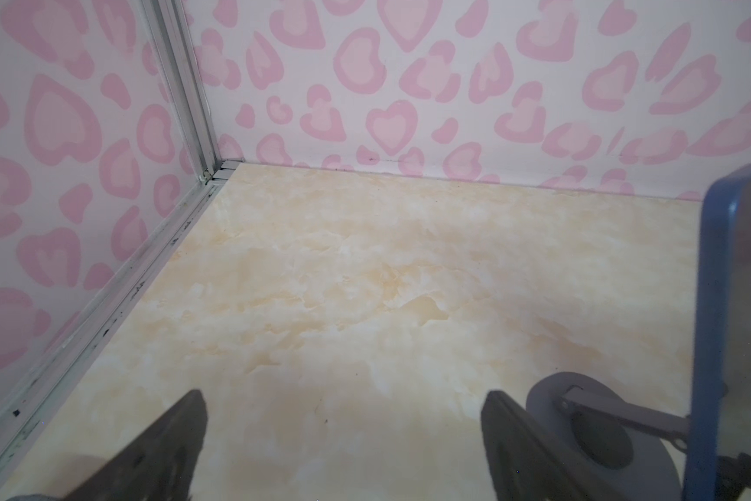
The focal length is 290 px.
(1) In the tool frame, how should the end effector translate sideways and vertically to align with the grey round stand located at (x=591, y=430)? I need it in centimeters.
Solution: right by 16.8 cm; down by 10.5 cm
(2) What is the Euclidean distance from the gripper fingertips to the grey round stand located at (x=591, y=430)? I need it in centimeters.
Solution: about 20.6 cm
